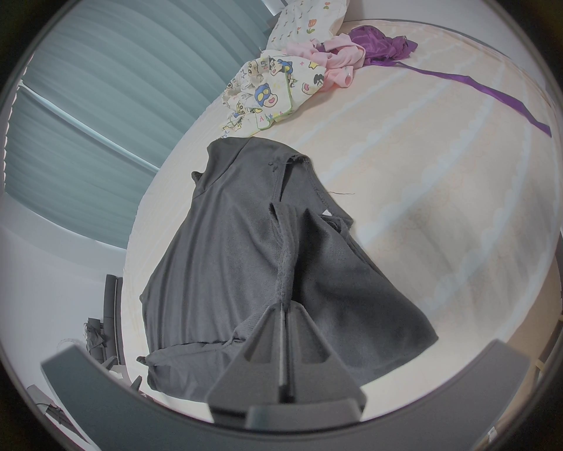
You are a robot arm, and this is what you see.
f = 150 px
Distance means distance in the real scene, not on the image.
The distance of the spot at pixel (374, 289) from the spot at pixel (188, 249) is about 284 mm.
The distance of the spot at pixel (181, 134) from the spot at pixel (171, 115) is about 208 mm.
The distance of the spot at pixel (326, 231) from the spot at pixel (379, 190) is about 67 mm.
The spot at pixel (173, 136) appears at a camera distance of 1122 mm.
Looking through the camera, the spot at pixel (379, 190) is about 126 mm away.
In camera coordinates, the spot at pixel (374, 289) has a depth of 98 mm.
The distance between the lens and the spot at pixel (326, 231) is 124 mm.
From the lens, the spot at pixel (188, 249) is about 250 mm away.
